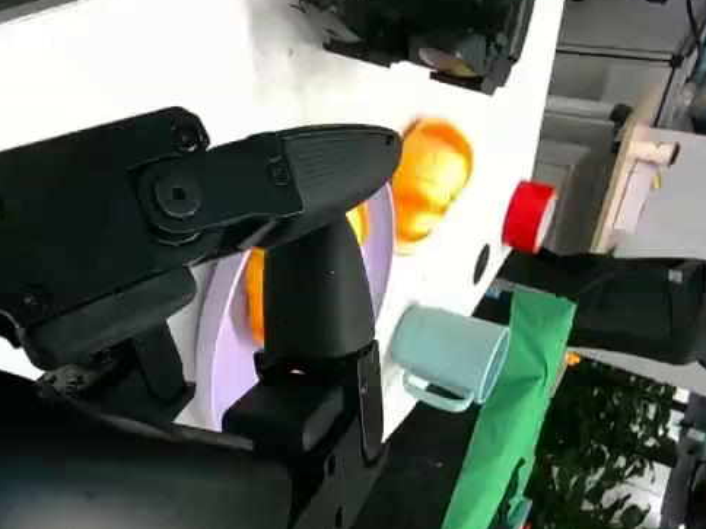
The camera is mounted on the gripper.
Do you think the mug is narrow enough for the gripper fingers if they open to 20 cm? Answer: yes
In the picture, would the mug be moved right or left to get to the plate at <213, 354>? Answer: left
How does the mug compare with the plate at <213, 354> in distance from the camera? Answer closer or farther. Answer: farther
